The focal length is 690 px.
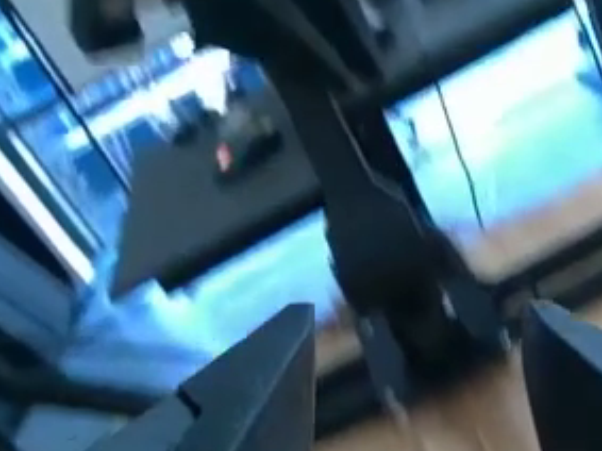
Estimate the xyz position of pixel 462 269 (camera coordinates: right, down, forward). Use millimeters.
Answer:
(144, 38, 602)

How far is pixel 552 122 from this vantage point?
2.698 m

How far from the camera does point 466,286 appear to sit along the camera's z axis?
0.588 metres

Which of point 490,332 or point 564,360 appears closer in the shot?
point 564,360

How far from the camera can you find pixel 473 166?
8.876 ft

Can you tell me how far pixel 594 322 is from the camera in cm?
55.2

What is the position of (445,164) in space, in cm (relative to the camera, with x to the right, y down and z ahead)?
(59.9, -25.1, 279.7)

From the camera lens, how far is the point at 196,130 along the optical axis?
1388 millimetres

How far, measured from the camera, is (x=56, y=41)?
120.14 inches

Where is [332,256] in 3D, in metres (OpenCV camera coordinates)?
(0.026, 0.023, 0.531)

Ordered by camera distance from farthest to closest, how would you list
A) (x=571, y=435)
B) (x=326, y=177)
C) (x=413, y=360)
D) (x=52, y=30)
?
(x=52, y=30) > (x=413, y=360) > (x=326, y=177) > (x=571, y=435)

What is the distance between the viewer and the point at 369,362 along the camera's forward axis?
0.617 metres

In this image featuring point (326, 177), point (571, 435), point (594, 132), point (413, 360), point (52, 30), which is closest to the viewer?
point (571, 435)

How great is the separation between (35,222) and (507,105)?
2.264m

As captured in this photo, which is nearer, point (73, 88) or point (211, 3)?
point (211, 3)

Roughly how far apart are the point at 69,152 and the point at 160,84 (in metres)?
0.562

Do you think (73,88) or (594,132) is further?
(73,88)

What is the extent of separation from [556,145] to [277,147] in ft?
5.837

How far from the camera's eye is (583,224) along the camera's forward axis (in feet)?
2.162

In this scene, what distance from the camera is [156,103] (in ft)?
10.519

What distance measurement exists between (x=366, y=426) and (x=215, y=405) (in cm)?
54.2

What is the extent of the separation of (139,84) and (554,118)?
1.818m
